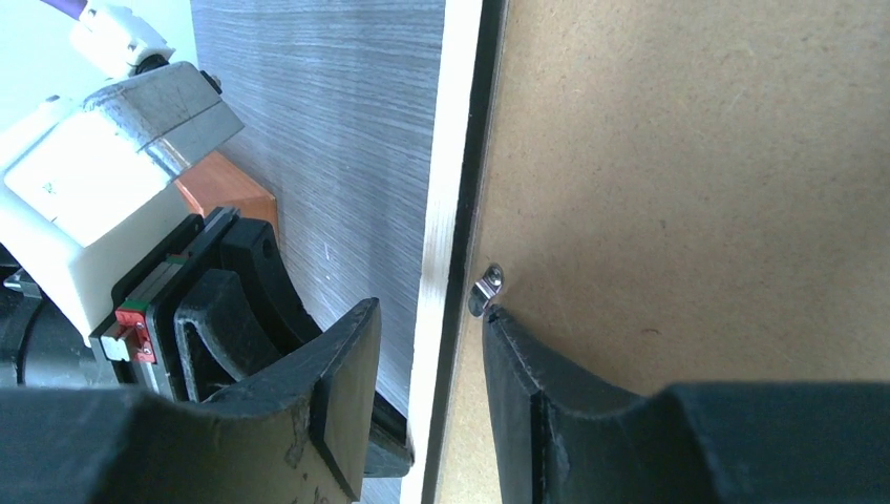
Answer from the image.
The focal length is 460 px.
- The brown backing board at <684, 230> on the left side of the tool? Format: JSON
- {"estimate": false}
